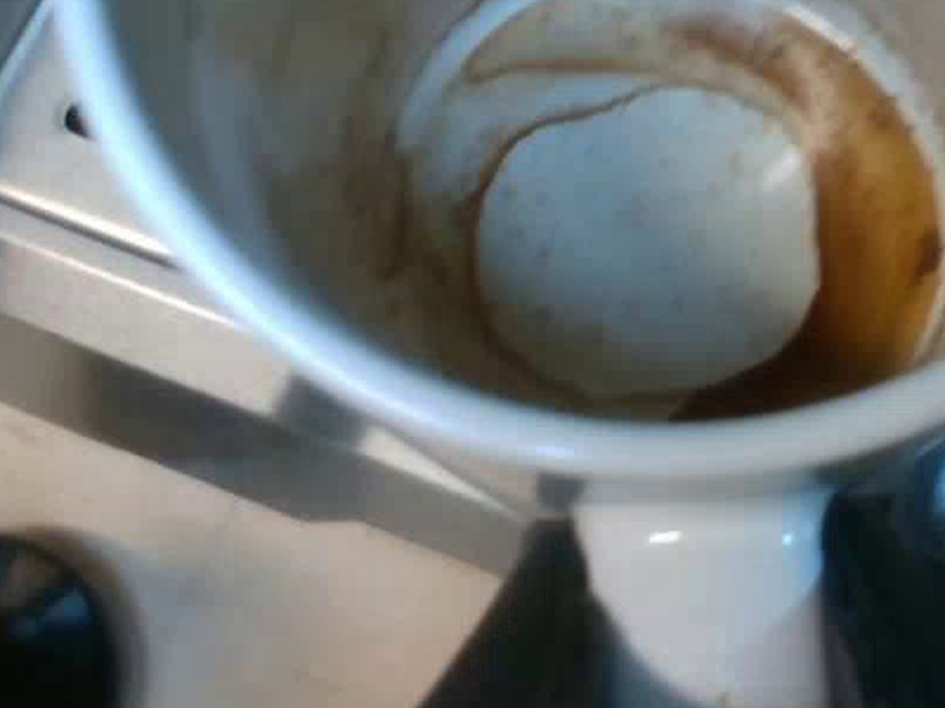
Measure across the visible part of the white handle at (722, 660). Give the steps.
Real size: about 1.4 cm
Opposite edges: (613, 663), (823, 659)
Apparent size = sqrt((823 - 613)^2 + (663 - 659)^2) = 210 px
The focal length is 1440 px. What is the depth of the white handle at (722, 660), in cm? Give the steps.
Depth = focal length * real size / apparent size = 1440 * 1.4 / 210 = 9.6 cm
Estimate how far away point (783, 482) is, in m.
0.093
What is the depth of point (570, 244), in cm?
16.0
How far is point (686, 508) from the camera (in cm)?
10.0
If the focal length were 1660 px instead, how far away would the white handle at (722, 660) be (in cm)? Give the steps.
Depth = focal length * real size / apparent size = 1660 * 1.4 / 210 = 11.1 cm
